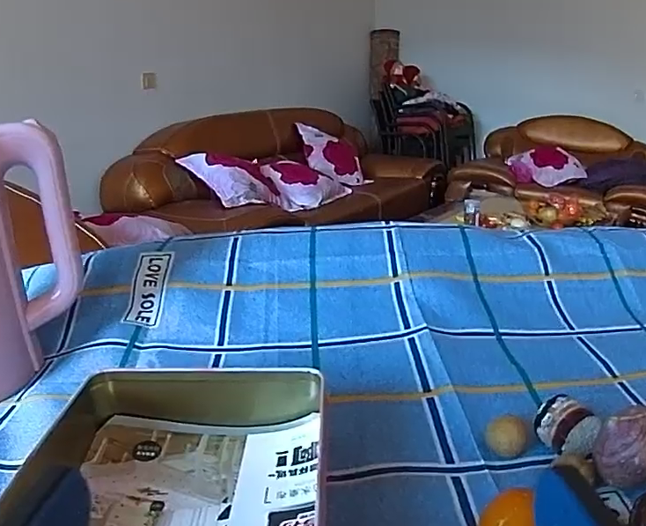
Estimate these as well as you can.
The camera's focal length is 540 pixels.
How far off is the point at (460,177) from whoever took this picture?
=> ~350.4cm
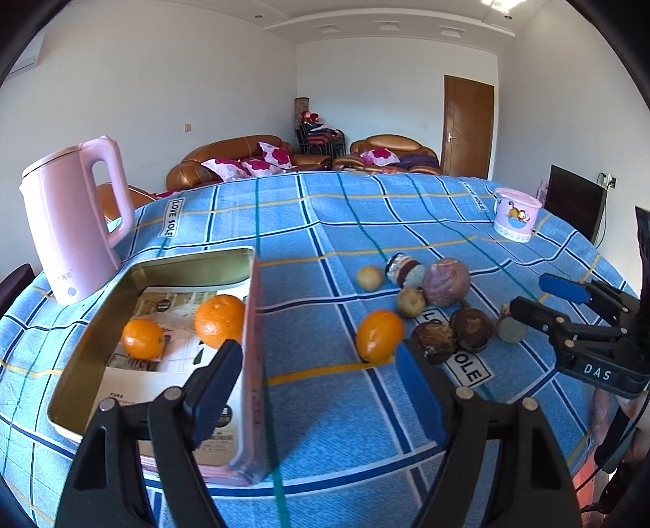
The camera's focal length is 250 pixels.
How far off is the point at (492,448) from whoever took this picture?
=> ~10.3cm
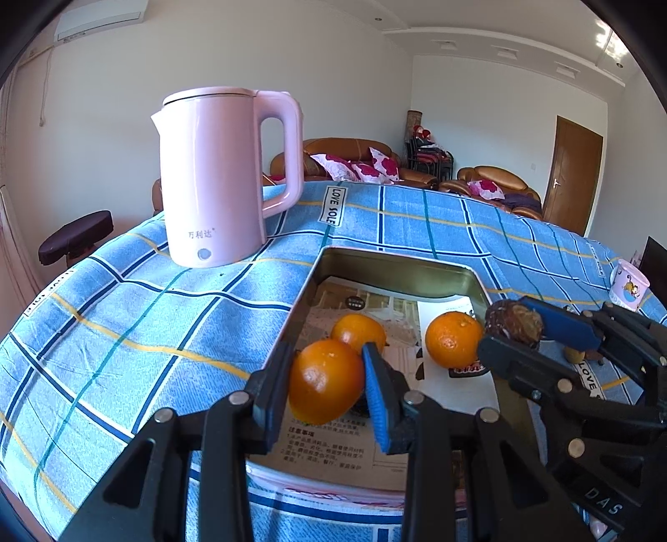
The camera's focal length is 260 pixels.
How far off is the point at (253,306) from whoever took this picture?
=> ~22.8cm
